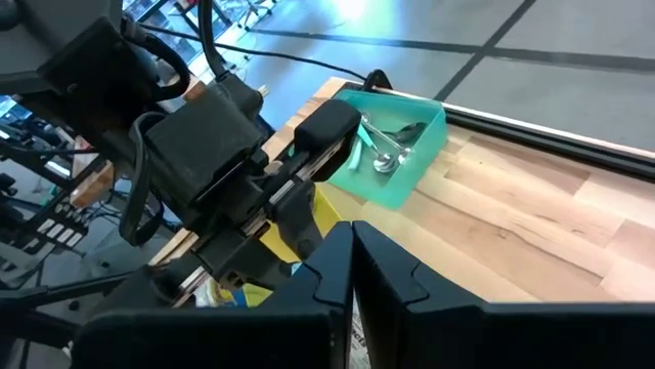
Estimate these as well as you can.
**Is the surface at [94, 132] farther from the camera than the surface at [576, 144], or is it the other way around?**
The surface at [576, 144] is deeper.

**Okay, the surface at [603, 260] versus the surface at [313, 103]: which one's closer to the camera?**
It looks like the surface at [603, 260] is nearer.

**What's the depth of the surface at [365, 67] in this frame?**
Roughly 255.4 cm from the viewpoint.

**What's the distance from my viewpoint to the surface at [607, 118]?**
Maybe 134.1 cm.

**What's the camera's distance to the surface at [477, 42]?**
I'd say 205.1 cm.

